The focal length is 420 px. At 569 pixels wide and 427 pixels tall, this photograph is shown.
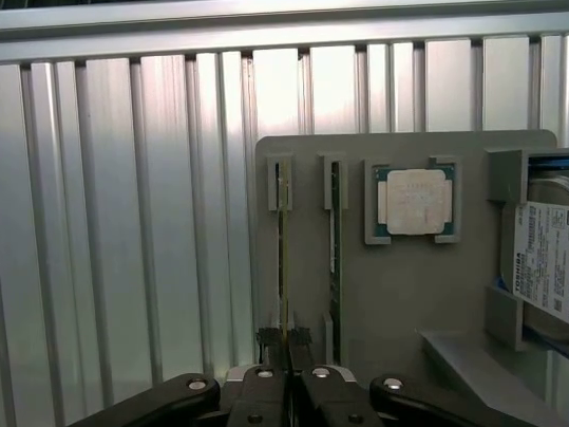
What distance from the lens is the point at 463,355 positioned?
0.271m

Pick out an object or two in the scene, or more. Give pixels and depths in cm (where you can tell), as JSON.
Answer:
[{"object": "labelled hard drive", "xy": [560, 267], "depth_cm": 23.0}, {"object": "grey holder", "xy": [401, 303], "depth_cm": 29.9}, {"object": "ram", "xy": [283, 261]}, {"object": "ribbed metal table", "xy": [116, 219], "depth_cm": 30.1}, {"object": "square silver processor", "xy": [417, 201], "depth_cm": 28.0}]

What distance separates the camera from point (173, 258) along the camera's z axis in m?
0.304

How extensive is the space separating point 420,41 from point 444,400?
0.264 m

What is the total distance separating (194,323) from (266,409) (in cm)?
23.3

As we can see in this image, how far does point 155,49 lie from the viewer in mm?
289

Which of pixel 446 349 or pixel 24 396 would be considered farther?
pixel 24 396

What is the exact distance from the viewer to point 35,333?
30.7 centimetres

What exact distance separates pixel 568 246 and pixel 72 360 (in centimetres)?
33.8

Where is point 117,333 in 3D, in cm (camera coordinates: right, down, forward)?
(-12.7, 9.1, 30.8)

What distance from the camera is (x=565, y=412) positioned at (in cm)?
32.2

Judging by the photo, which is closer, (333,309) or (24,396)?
(333,309)

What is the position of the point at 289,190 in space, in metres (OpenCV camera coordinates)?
(0.003, -0.016, 0.286)

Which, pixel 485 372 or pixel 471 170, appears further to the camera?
pixel 471 170

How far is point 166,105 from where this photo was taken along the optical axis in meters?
0.295

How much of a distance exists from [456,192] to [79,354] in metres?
0.299

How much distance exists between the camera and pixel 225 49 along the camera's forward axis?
0.957 feet

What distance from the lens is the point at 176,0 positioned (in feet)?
0.933
